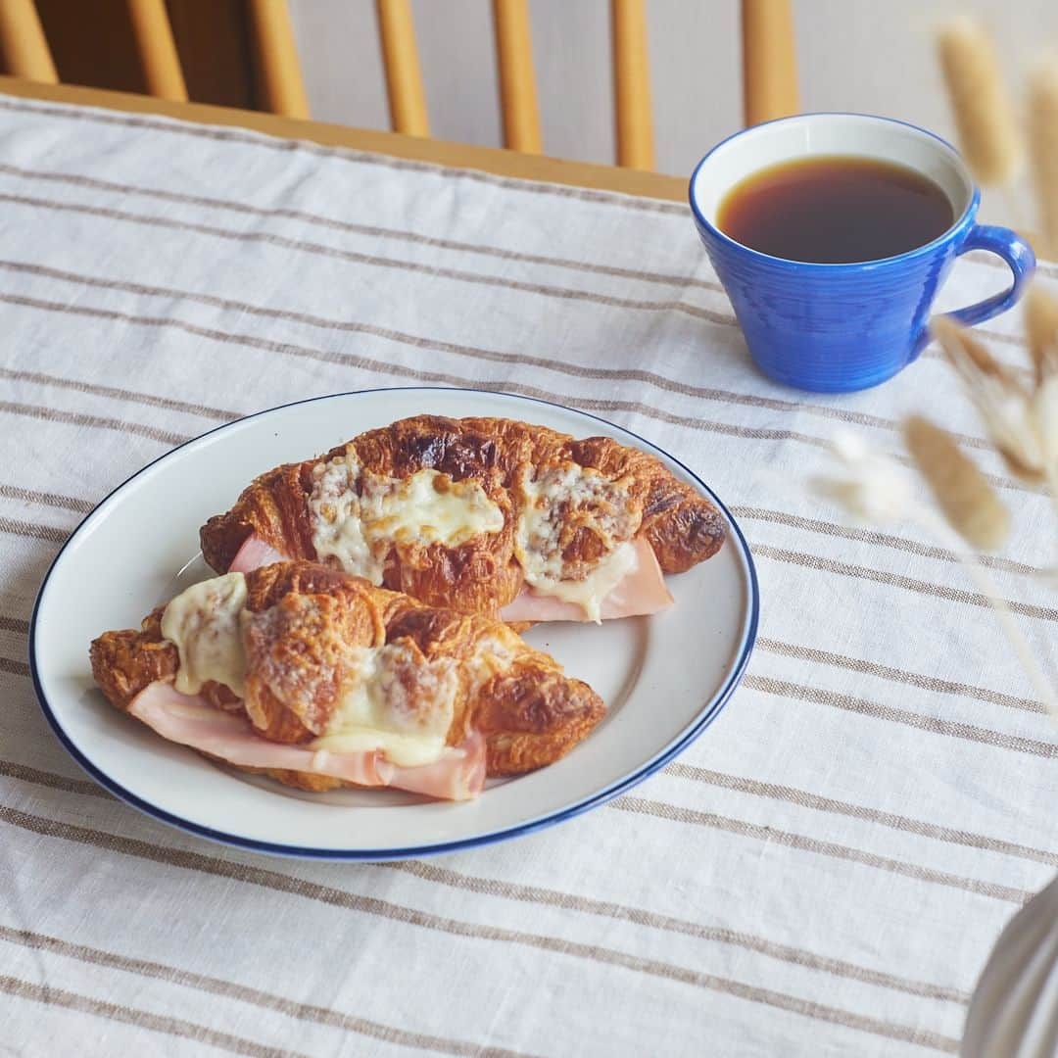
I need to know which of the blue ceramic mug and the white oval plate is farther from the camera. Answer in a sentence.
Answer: Checking the blue ceramic mug against the white oval plate, the farther from the camera turns out to be the blue ceramic mug.
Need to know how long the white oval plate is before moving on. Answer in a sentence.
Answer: The estimate for the length of the white oval plate is 225 millimetres.
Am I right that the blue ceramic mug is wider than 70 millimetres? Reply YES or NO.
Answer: YES.
